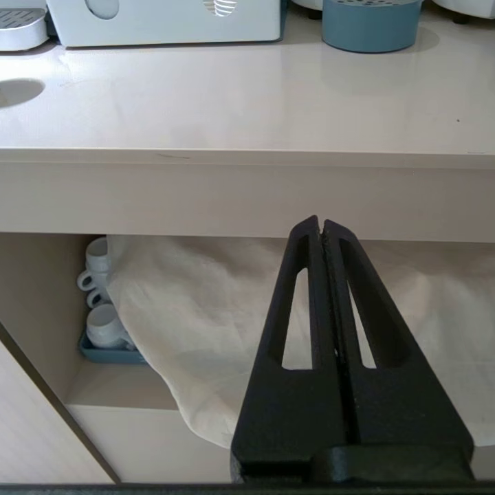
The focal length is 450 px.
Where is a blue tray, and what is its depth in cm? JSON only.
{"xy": [108, 356], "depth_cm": 78.2}
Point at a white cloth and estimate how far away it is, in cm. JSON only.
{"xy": [191, 282], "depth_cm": 70.7}
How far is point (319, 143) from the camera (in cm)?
38.4
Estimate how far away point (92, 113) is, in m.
0.44
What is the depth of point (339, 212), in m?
0.42
